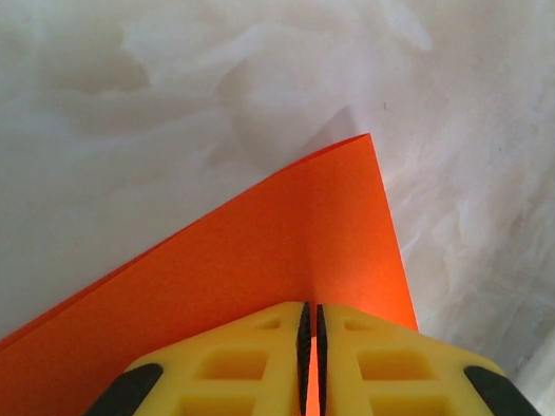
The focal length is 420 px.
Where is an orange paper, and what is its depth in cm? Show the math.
Location: (308, 235)
Endpoints: (16, 331), (393, 230)
Span in pixels = √((393 - 16)² + (331 - 230)²) = 390 px
Real span ≈ 7.9 cm
Distance from the camera = focal length × real span / span in pixels = 420 × 7.9 / 390 = 8.5 cm
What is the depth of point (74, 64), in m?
0.060
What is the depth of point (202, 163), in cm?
7.4
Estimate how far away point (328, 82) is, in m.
0.087
